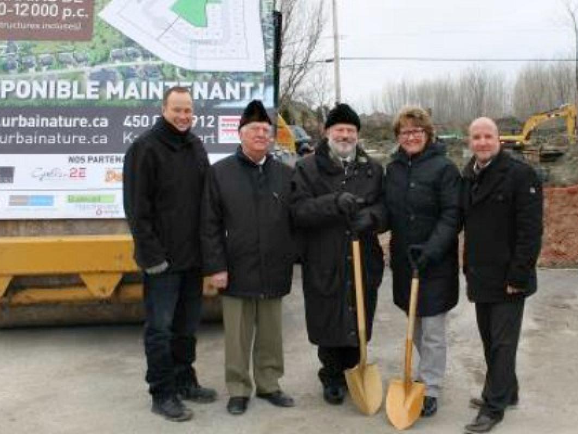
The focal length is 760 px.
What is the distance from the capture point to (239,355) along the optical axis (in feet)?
14.9

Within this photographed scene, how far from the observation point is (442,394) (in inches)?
188

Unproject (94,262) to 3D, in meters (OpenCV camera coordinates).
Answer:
(-1.32, 0.31, 5.15)

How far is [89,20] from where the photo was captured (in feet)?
18.6

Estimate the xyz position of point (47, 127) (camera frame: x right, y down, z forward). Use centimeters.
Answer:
(-174, -64, 546)

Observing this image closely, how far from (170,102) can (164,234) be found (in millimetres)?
766

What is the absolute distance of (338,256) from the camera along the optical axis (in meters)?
4.51

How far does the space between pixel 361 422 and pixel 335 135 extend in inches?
66.2

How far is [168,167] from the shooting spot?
439cm

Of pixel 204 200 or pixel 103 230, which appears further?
pixel 103 230

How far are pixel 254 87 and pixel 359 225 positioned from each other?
1809 mm

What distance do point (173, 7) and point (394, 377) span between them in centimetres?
317

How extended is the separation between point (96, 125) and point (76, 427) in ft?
7.33

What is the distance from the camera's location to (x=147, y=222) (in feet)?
14.1

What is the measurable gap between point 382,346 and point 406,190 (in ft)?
5.99

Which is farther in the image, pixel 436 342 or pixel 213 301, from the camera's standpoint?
pixel 213 301

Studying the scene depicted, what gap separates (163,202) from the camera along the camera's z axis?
4.38m

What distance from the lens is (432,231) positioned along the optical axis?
4.38m

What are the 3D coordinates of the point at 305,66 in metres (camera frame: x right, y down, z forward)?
(0.59, -5.46, 27.56)

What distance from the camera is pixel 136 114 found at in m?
5.59
